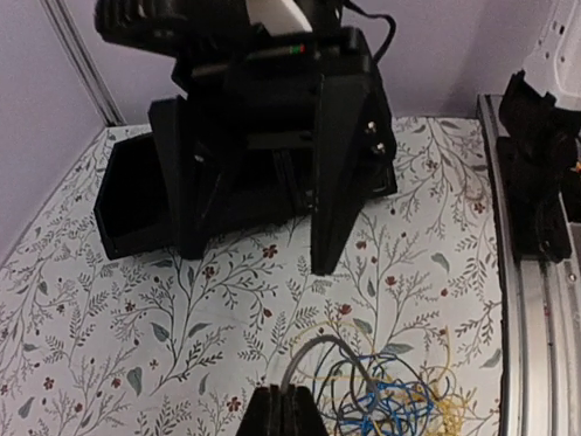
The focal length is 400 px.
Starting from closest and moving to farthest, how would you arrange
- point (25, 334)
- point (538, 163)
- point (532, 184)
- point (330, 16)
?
1. point (330, 16)
2. point (538, 163)
3. point (532, 184)
4. point (25, 334)

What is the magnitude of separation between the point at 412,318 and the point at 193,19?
0.338 m

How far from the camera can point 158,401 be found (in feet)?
1.173

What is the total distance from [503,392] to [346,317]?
16.9 centimetres

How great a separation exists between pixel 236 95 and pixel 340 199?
70 mm

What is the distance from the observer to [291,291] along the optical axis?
418mm

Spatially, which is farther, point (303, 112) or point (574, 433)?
point (574, 433)

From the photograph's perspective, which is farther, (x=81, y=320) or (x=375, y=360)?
(x=81, y=320)

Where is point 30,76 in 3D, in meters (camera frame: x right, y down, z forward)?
(-0.473, -0.254, 0.588)

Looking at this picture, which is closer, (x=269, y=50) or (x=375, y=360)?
(x=269, y=50)

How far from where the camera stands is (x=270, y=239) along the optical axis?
0.471 m

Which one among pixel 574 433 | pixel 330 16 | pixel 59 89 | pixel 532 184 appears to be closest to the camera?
pixel 330 16

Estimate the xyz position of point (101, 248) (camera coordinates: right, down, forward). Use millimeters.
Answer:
(-266, 45, 518)

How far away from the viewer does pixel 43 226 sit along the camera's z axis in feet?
1.905

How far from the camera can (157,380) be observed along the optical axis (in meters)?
0.373

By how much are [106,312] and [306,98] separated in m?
0.394

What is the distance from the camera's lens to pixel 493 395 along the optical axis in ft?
0.979

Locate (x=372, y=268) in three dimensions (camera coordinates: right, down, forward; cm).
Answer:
(8.7, 5.4, 41.5)

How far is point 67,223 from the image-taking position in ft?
1.873

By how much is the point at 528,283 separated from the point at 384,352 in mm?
168

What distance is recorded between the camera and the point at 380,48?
56.6 cm

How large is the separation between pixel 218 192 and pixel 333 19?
4.45 inches

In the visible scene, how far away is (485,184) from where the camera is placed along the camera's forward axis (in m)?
0.457
